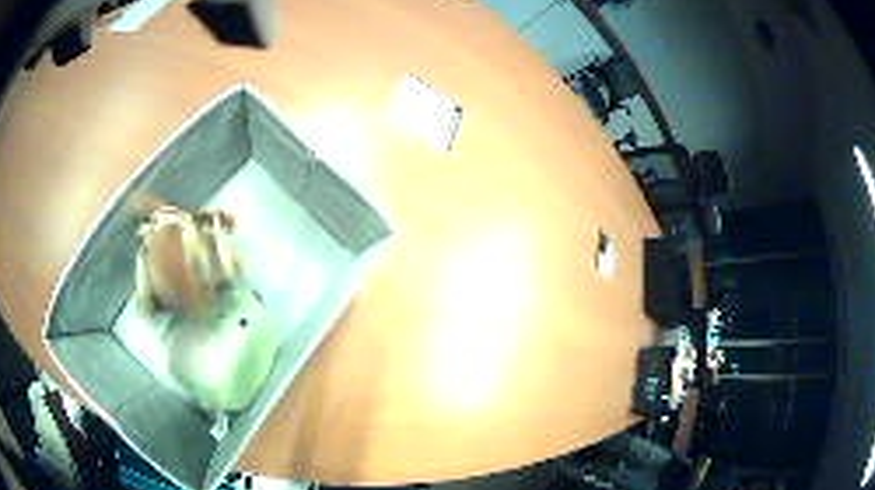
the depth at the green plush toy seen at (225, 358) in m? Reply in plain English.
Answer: The green plush toy seen at (225, 358) has a depth from the camera of 0.198 m.
